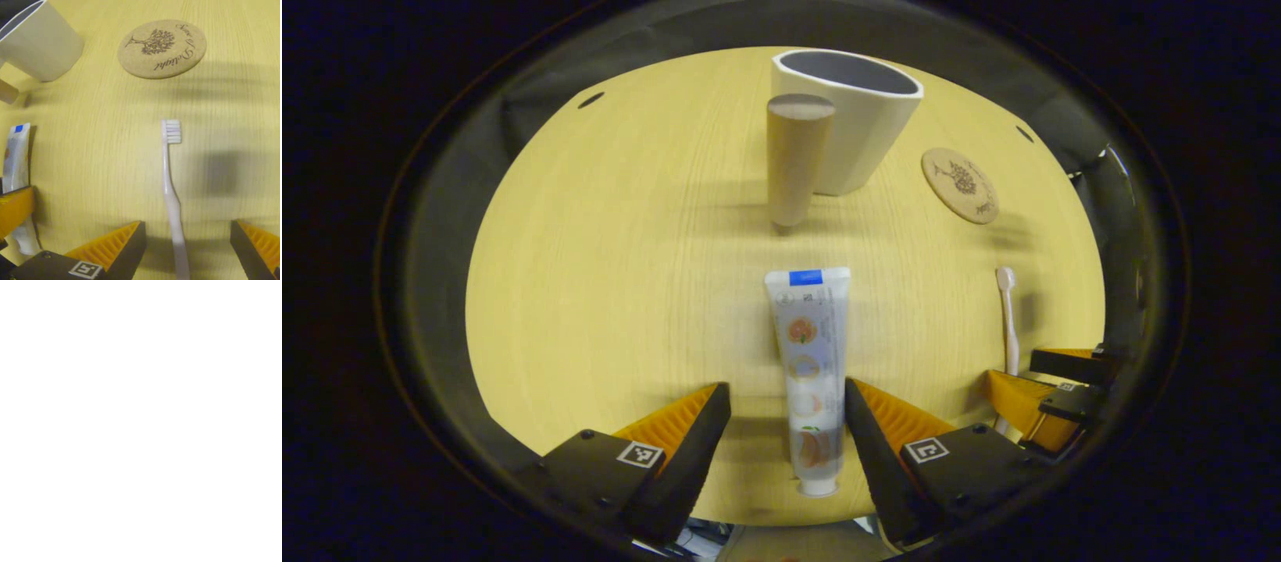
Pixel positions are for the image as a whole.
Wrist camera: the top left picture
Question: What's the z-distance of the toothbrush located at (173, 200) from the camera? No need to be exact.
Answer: 14 cm.

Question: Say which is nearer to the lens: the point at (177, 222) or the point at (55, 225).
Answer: The point at (177, 222).

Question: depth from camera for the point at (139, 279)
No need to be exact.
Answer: 14 cm.

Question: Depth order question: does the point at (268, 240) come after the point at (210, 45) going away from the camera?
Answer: Nope.

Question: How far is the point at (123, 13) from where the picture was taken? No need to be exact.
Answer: 21 cm.

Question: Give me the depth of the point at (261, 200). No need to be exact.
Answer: 12 cm.

